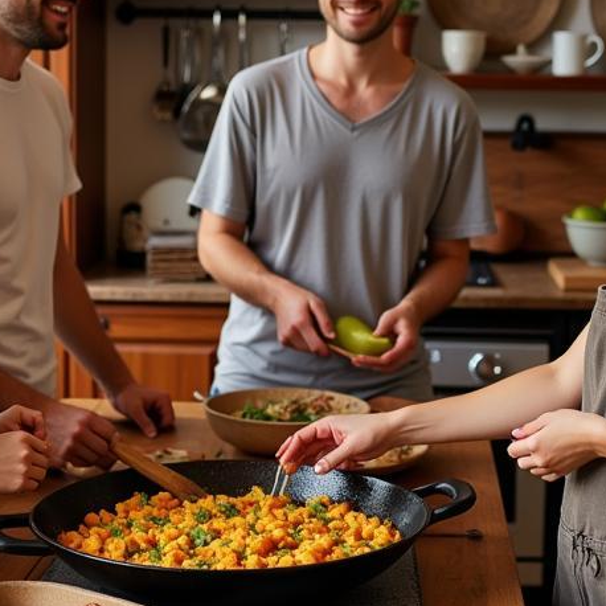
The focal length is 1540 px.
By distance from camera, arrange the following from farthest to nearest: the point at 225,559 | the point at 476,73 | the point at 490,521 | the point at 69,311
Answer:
the point at 476,73, the point at 69,311, the point at 490,521, the point at 225,559

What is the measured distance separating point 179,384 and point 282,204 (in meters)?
1.32

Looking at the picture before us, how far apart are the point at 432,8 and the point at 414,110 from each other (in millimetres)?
1768

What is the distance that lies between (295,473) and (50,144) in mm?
885

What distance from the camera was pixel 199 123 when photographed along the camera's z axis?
4.59m

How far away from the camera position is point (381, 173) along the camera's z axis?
2893 mm

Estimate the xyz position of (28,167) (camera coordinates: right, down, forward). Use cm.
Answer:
(-46, -23, 258)

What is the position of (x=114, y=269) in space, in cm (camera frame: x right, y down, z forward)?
(-55, -10, 450)

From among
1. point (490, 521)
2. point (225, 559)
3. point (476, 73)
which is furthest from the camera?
point (476, 73)

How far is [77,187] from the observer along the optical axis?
2854 mm

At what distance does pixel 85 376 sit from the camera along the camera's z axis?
4.22m

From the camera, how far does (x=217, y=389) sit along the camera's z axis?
293 cm

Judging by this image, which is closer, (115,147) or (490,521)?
(490,521)

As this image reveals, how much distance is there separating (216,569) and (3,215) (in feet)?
3.58

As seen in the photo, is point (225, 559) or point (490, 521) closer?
point (225, 559)

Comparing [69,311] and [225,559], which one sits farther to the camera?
[69,311]

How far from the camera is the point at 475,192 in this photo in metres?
2.98

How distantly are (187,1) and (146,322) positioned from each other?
1.11 m

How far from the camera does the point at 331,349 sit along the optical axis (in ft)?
8.95

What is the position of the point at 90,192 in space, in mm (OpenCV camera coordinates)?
(-626, -326, 4530)

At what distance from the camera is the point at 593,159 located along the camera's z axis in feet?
15.3

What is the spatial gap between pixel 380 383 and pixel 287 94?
57 centimetres

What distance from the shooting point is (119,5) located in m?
4.65
